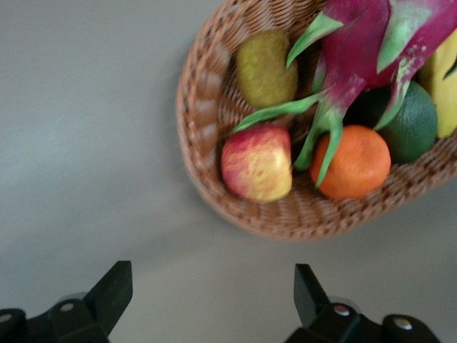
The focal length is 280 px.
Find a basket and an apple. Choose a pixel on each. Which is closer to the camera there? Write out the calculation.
Basket: pixel (211, 106), depth ≈ 27.0 cm
Apple: pixel (255, 160), depth ≈ 23.2 cm
Depths: 23.2 < 27.0
Closer to the camera: apple
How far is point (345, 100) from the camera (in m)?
0.239
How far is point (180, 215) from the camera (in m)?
0.326
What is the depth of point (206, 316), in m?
0.364
